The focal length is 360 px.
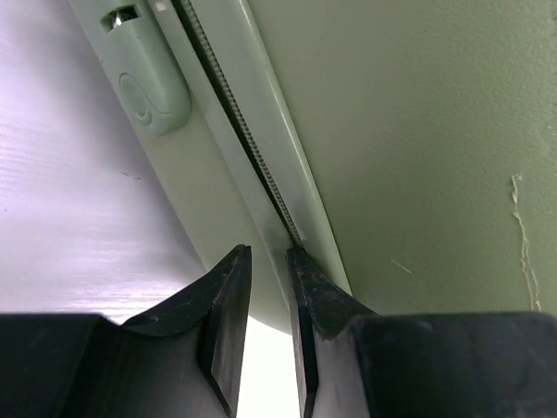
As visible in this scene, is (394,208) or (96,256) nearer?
(394,208)

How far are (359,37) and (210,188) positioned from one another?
3.56 inches

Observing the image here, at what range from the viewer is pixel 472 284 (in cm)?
12.2

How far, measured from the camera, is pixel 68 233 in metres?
0.18

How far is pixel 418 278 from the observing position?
0.434 ft

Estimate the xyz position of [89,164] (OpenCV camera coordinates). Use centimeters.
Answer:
(-10.0, -2.4, 19.0)

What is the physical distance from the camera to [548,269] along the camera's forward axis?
0.353ft

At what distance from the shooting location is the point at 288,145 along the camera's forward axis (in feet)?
0.42

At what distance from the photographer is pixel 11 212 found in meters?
0.17

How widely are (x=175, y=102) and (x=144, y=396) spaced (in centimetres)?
10.0

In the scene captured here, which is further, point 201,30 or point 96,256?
point 96,256

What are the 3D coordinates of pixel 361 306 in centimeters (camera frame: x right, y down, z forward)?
(1.9, 2.3, 8.4)

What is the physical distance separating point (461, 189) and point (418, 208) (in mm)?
15

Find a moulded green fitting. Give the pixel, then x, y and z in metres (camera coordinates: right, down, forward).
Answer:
(142, 87), at (-0.046, -0.041, 0.122)

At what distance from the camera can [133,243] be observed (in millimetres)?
209

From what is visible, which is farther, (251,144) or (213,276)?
(251,144)

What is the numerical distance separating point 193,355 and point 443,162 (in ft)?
0.28

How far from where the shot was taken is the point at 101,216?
195 millimetres
